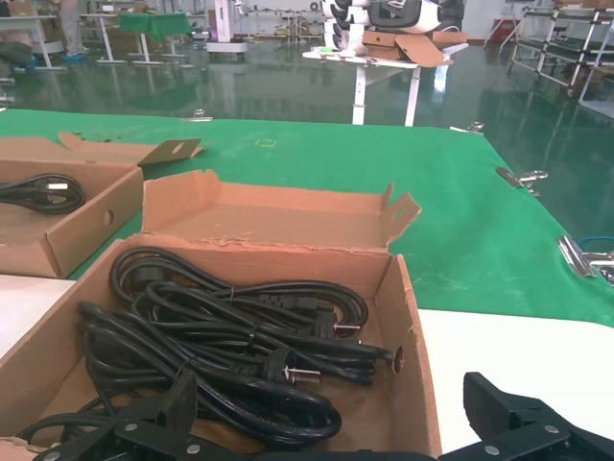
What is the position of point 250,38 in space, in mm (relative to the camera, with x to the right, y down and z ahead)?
(-736, -2453, 4741)

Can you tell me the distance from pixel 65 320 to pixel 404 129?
2.282 feet

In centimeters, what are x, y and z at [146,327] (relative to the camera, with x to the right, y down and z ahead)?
(-11.4, 6.6, 26.2)

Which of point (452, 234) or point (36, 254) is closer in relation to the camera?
point (36, 254)

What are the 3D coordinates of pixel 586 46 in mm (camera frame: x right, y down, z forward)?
(2628, -1756, 3516)

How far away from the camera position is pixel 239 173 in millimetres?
590

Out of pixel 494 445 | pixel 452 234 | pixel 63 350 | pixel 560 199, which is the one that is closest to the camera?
pixel 494 445

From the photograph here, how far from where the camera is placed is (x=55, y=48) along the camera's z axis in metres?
4.364

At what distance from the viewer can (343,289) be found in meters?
0.327

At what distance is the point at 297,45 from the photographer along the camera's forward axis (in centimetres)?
478.9

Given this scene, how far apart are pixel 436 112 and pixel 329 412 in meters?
3.472

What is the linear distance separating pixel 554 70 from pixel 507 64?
965mm

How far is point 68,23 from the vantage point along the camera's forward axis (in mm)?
4366

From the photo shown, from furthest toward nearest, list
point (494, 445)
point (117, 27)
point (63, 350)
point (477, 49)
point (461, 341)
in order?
point (477, 49) > point (117, 27) > point (461, 341) > point (63, 350) > point (494, 445)

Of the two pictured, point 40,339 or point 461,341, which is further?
point 461,341

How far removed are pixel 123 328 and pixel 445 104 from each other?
3792mm

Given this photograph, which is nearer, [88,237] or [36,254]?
[36,254]

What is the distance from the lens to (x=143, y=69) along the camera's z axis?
451.0cm

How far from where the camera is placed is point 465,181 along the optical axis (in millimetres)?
577

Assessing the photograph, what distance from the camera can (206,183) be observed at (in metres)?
0.494

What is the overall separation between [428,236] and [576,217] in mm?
1909

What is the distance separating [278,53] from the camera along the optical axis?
472.3cm

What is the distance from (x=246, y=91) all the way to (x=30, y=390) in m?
3.906
